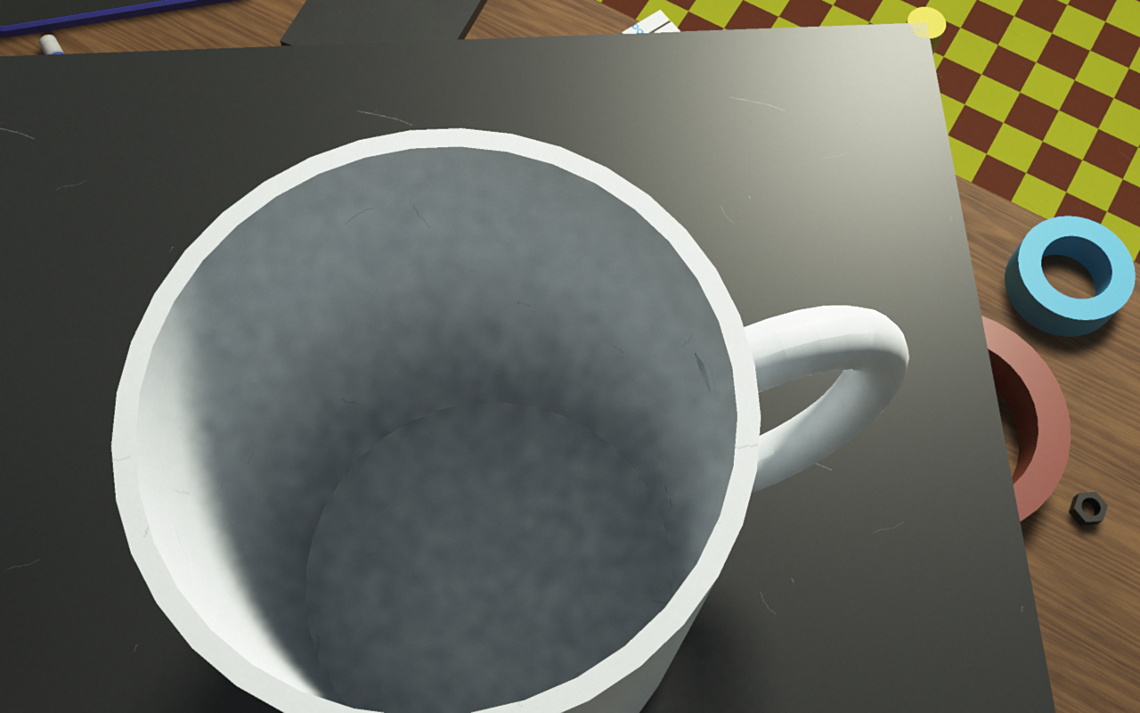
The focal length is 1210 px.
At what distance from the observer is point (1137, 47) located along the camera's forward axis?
148.2 centimetres

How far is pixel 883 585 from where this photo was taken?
262mm

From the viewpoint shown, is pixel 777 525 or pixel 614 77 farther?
pixel 614 77

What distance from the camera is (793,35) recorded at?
316 mm

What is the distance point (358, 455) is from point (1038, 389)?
0.355m

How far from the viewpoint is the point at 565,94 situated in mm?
309

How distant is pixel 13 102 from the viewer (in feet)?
1.011

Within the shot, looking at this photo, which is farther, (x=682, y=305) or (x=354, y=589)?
(x=354, y=589)

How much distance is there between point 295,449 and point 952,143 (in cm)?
132.9

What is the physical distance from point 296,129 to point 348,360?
101mm

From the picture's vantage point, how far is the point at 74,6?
0.615m

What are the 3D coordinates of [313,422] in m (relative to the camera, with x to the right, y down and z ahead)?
(-0.050, 0.013, 0.233)

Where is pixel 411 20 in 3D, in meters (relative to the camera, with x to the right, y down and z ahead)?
(-0.080, -0.171, 0.612)

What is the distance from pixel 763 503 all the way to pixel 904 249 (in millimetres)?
74

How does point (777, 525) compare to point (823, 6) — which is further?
point (823, 6)

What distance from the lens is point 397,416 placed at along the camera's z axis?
265 millimetres

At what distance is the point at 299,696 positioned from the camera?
0.474 ft
